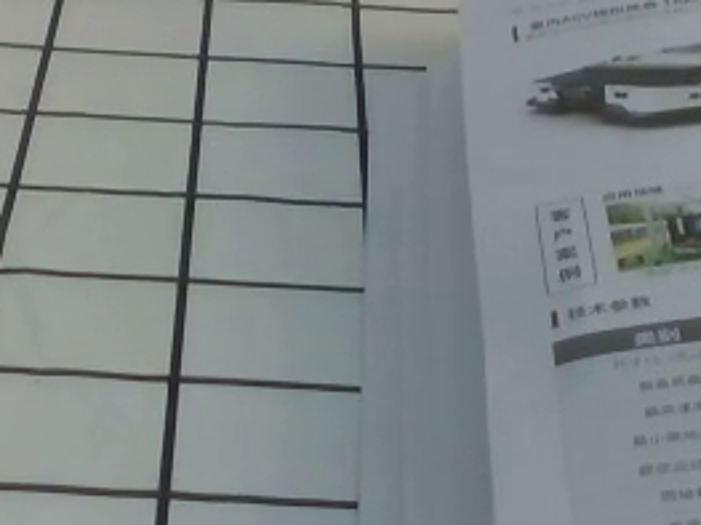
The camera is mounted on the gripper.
| measured depth of point (689, 137) | 39 centimetres |
| point (203, 446) or point (41, 1) in front | point (203, 446) |
| 3D distance between point (41, 1) and point (417, 358) | 20 centimetres |
| estimated depth of point (689, 449) | 31 centimetres |
